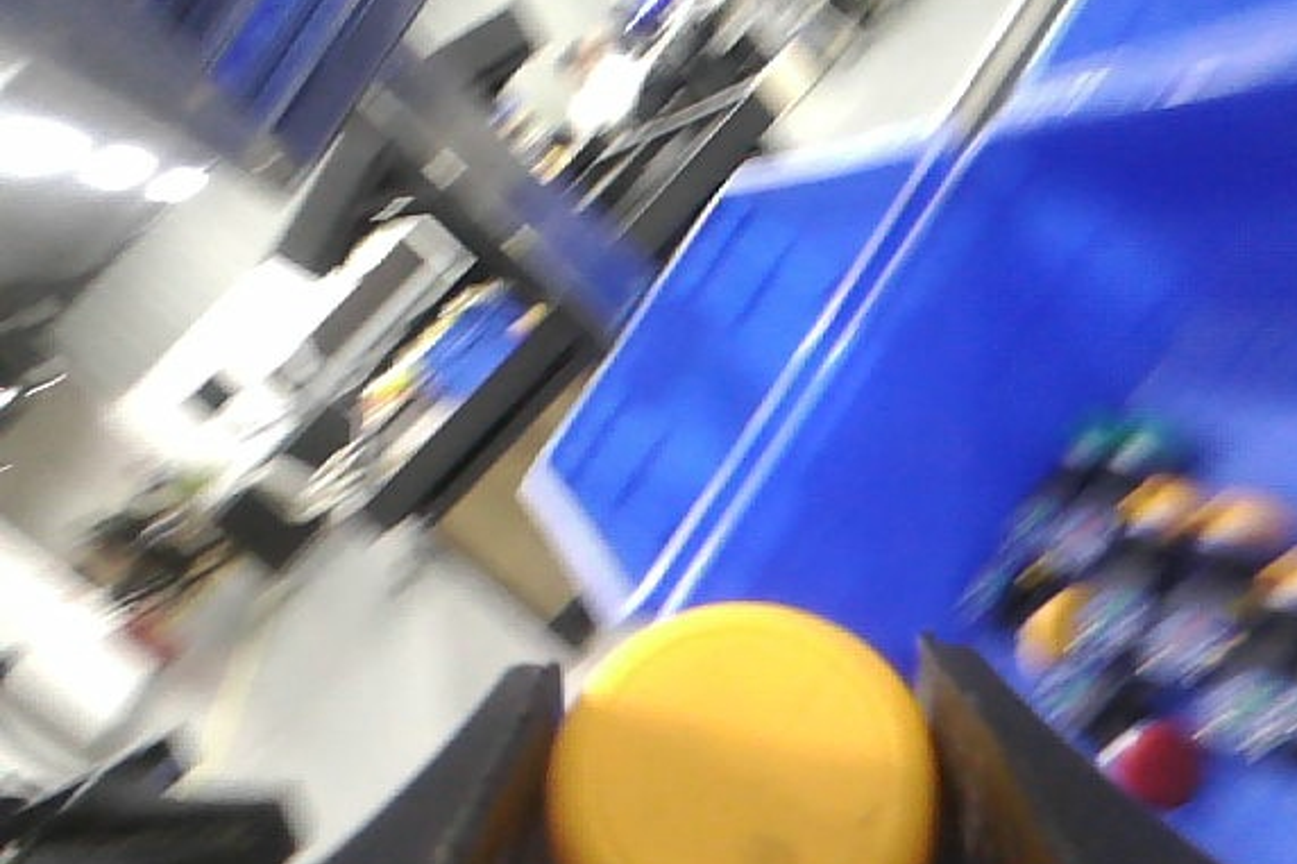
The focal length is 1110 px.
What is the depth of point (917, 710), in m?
0.10
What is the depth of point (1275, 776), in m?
0.39
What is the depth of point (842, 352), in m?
0.57
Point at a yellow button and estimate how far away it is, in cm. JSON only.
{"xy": [742, 776], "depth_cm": 9.9}
